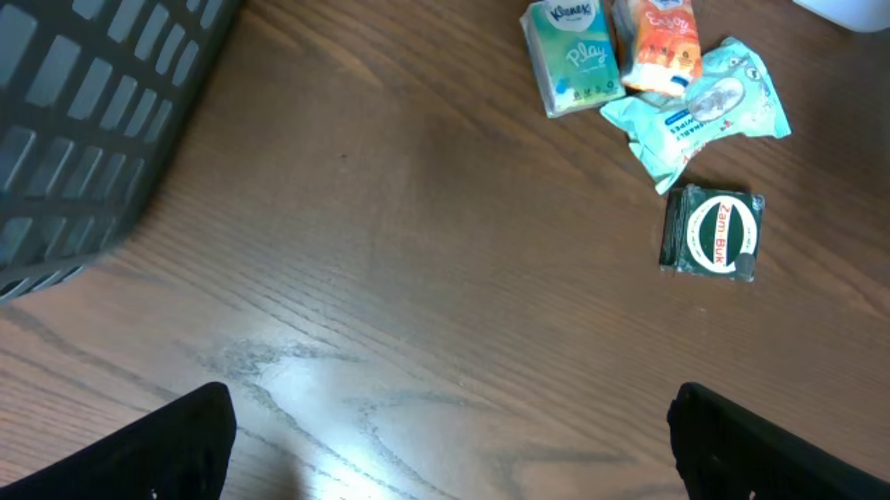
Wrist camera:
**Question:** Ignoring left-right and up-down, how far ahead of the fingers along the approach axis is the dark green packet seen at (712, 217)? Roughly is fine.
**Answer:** 23cm

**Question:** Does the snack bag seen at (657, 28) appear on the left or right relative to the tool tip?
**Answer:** right

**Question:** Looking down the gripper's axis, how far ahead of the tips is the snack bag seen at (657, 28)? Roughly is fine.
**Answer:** 25cm

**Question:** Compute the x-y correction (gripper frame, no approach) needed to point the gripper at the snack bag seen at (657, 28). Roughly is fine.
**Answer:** 13cm to the right and 7cm up

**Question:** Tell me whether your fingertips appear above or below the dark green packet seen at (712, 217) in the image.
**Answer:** below

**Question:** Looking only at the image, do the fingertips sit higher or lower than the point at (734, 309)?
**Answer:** lower

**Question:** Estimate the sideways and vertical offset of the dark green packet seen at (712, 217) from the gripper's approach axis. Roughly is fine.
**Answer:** 19cm to the right and 5cm down

